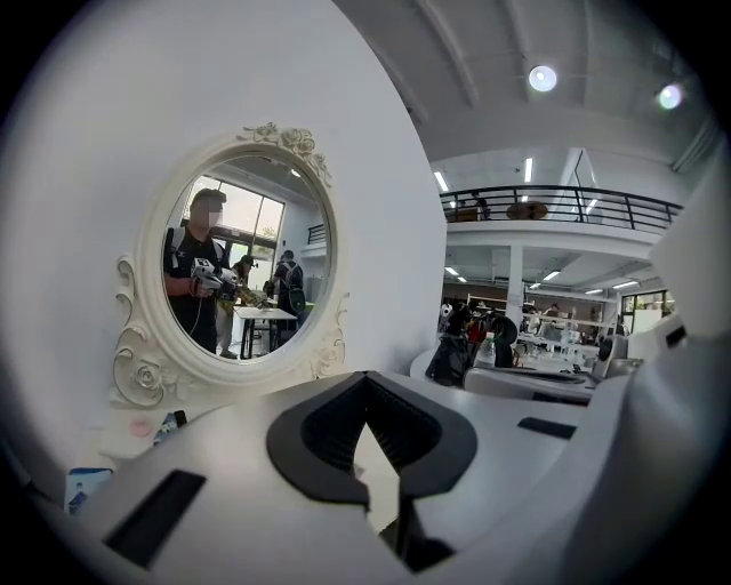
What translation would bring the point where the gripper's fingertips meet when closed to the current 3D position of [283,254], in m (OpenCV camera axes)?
(-0.227, -0.158, 0.335)

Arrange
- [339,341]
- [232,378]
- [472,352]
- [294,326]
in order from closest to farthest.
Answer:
[232,378], [294,326], [339,341], [472,352]

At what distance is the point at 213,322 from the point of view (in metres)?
0.316

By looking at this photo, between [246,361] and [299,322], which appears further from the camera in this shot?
[299,322]

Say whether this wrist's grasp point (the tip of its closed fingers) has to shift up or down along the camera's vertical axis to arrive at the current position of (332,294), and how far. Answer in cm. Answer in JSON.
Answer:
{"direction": "up", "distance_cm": 4.8}

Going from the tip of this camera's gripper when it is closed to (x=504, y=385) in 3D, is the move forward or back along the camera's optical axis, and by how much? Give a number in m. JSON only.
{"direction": "back", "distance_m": 0.028}

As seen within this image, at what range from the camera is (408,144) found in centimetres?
91.3

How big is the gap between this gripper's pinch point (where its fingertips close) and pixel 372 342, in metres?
0.674

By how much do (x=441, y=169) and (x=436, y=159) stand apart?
32.7cm

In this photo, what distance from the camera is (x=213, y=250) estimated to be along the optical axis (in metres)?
0.306

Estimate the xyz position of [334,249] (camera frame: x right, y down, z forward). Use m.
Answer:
(-0.093, -0.135, 0.533)

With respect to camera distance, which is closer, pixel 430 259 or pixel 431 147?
pixel 430 259

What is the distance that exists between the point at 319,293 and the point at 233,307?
25.3cm

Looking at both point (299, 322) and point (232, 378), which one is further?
point (299, 322)

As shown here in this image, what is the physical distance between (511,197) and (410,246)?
3.806 metres

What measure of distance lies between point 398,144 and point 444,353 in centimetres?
117.2

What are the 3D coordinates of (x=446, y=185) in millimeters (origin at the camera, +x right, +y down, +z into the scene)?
(2265, -2944, 4060)

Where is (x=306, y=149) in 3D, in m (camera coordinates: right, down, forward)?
(-0.157, -0.396, 0.384)

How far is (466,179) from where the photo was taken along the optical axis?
148.77 inches

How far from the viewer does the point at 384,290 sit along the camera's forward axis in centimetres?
79.9

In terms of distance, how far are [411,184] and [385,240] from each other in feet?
1.711

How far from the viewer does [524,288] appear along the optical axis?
2.561 metres

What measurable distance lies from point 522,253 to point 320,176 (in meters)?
3.722

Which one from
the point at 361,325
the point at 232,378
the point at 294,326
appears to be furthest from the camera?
the point at 361,325

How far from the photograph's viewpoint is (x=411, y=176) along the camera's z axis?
95.8 cm

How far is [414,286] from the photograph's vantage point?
3.587ft

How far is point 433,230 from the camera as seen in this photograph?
4.400 feet
